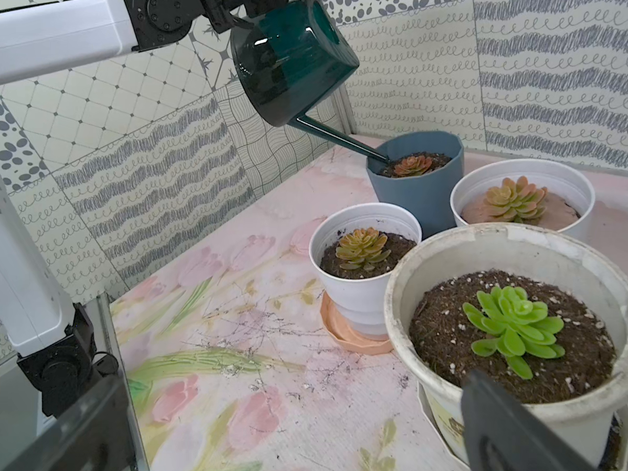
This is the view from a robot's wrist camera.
Question: Give the lateral move that would center the gripper on the blue pot at [421, 193]. (in meters) Number only. Count left as positive.
Answer: -0.175

Question: Does the large white pot at [533, 252] lie on the left-hand or right-hand side of the gripper?
Answer: right

Question: Please say distance from gripper finger tip until the small reddish succulent at [515, 200]. (in meters) Number only.
Answer: 0.374

Question: fingertips to the blue pot at [421, 193], forward component along the gripper's pointing direction only (meters)? Number only.
Answer: 0.361

Question: How far in front of the end effector tip, along its axis, is the large white pot at [533, 252] (meters)? Number only.
Answer: 0.191

